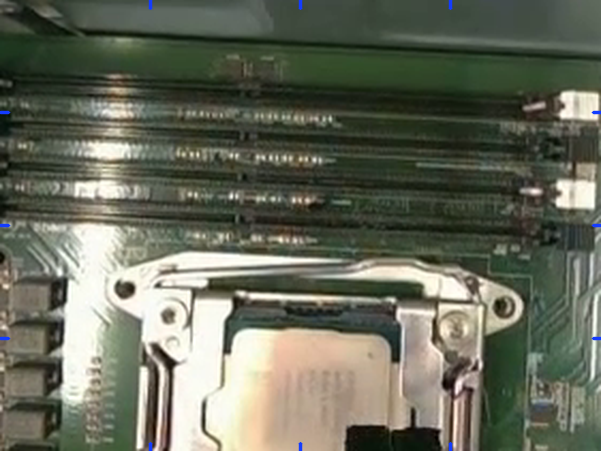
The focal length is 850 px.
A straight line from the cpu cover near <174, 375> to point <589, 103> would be 12 cm long.
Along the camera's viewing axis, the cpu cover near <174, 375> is 21 cm out.
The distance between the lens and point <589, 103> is 19 cm.
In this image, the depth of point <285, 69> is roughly 21 cm.
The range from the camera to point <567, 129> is 20 cm.
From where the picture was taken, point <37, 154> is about 21 cm away.
